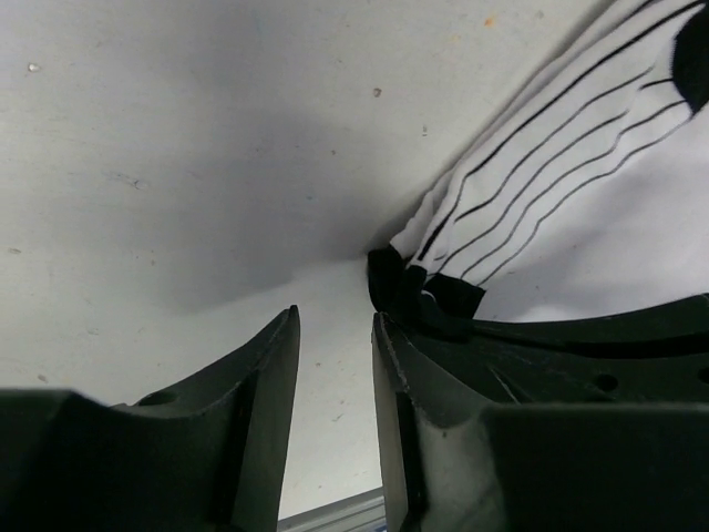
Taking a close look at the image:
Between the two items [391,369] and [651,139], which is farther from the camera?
[651,139]

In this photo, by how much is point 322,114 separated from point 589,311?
0.938 ft

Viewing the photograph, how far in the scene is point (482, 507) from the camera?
0.04m

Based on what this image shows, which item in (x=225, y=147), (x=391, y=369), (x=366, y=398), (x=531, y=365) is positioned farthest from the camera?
(x=366, y=398)

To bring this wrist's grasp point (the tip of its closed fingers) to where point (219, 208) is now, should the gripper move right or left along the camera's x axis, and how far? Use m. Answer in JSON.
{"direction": "left", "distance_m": 0.036}

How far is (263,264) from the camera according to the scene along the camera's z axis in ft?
0.51

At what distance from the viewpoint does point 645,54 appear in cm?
16.9

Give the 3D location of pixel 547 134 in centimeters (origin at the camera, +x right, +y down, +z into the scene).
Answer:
(8.1, -5.6, 17.9)

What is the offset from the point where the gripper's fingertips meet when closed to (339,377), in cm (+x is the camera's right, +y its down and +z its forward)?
(-0.1, 3.9, 7.6)

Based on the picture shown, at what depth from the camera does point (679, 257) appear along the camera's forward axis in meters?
0.35

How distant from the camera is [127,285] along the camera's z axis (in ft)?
0.45

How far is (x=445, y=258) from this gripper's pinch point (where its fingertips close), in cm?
7.2

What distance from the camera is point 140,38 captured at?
0.325ft

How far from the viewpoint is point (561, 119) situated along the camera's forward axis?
0.18 meters

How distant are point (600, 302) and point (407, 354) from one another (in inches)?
11.29

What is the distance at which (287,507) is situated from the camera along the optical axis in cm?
29.3

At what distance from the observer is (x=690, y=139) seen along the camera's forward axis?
9.49 inches

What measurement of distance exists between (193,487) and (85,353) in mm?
108

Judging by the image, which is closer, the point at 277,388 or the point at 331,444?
the point at 277,388

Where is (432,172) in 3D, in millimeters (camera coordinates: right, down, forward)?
(31, -37, 167)

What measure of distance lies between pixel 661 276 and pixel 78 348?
0.41m

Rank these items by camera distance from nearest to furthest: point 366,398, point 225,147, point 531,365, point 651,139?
point 225,147 < point 531,365 < point 651,139 < point 366,398

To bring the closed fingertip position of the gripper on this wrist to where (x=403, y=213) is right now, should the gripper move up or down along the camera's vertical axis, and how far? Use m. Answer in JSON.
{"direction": "up", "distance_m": 0.040}

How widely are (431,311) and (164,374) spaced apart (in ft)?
0.36

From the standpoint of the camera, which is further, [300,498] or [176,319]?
[300,498]

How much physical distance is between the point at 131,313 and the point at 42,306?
2.5cm

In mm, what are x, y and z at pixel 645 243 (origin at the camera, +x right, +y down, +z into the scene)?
(205, -18, 300)
